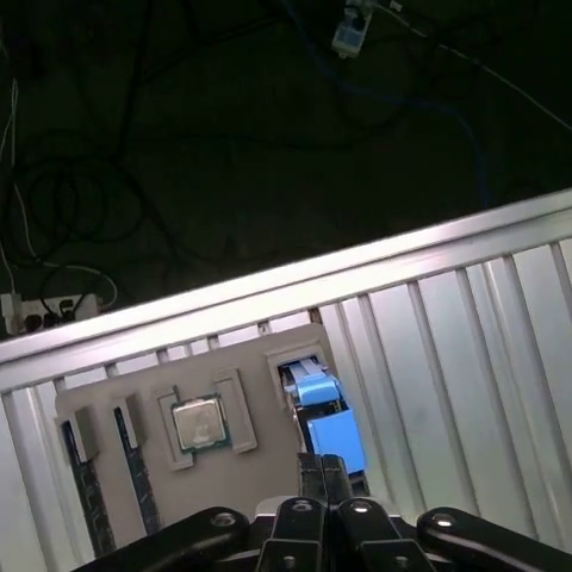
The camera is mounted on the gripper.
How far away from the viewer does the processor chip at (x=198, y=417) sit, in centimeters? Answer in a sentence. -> Along the camera's viewing axis, the processor chip at (x=198, y=417) is 33.6 cm out.
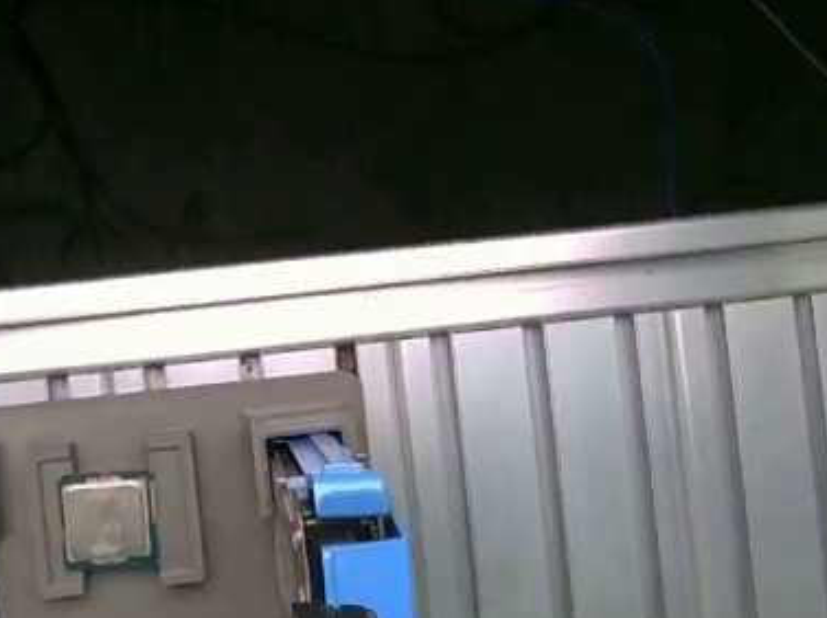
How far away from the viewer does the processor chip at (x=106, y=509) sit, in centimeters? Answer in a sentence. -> Along the camera's viewing axis, the processor chip at (x=106, y=509) is 33.6 cm out.
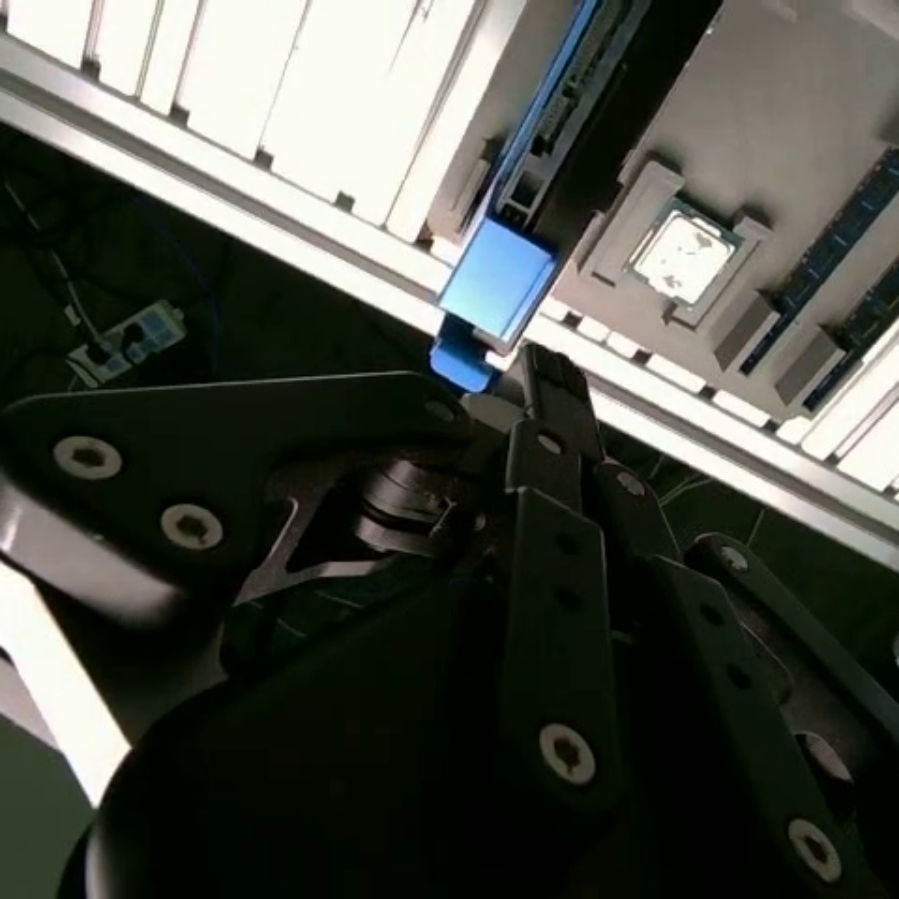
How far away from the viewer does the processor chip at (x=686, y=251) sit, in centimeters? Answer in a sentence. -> Along the camera's viewing axis, the processor chip at (x=686, y=251) is 31.8 cm out.
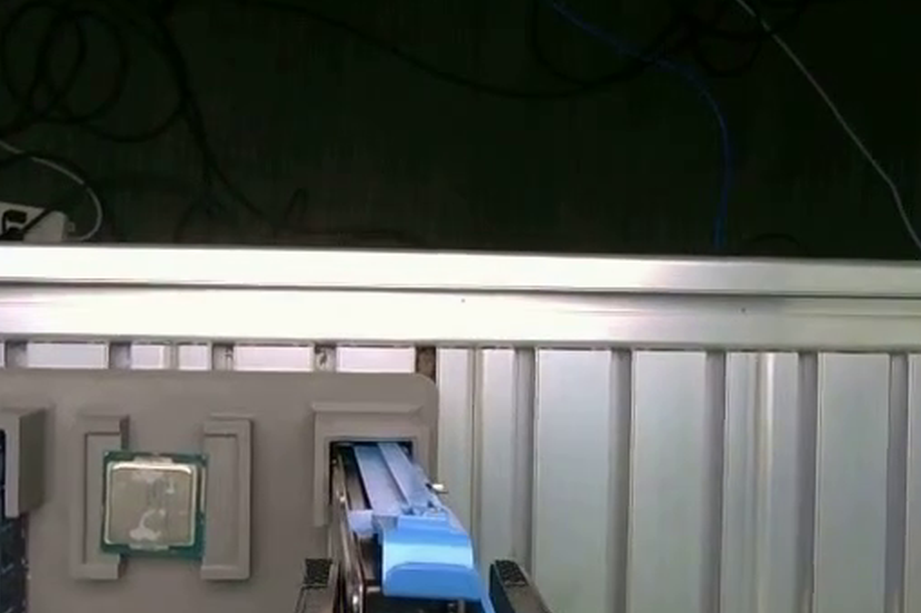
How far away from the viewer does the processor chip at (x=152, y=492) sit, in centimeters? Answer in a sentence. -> Along the camera's viewing axis, the processor chip at (x=152, y=492) is 25.8 cm out.
